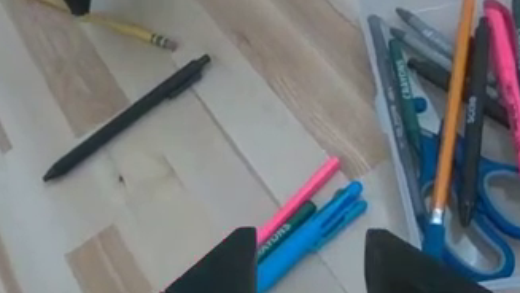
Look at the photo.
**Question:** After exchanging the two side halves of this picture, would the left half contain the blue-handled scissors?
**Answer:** yes

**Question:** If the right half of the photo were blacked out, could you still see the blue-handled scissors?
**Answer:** no

